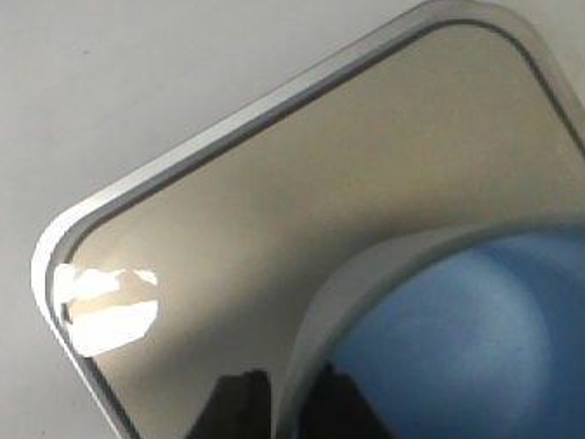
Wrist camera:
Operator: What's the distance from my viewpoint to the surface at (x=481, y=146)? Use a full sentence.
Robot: From the viewpoint of this photo, the surface at (x=481, y=146) is 21.2 cm away.
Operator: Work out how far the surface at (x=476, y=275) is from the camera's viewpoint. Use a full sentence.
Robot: Looking through the camera, the surface at (x=476, y=275) is about 19.7 cm away.
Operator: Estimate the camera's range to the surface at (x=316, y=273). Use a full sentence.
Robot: The surface at (x=316, y=273) has a depth from the camera of 20.6 cm.
